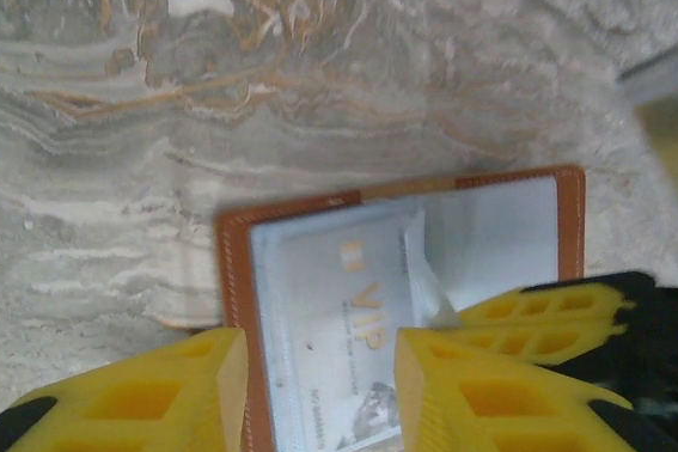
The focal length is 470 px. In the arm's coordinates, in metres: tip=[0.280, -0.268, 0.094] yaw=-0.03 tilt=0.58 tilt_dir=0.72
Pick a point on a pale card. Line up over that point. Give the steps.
Pale card: pixel (333, 303)
Going straight down, the gripper lands at: (223, 264)
Error right in the image ≈ 0.041 m
Error up in the image ≈ -0.018 m
Image right, in the arm's axes = (cos(yaw), sin(yaw)) = (cos(-0.03), sin(-0.03)) = (1.000, -0.030)
Image up, in the arm's axes = (-sin(yaw), cos(yaw)) = (0.030, 1.000)
Move = error right × image right + error up × image up = 0.041 × (1.000, -0.030) + (-0.018) × (0.030, 1.000) = (0.040, -0.019) m
Goal = tip + move = (0.280, -0.268) + (0.040, -0.019) = (0.320, -0.287) m
Length of the move = √(0.040² + (-0.019)²) = 0.044 m
Already lined up (within 0.02 m)? 0.044 ≥ 0.02, so no
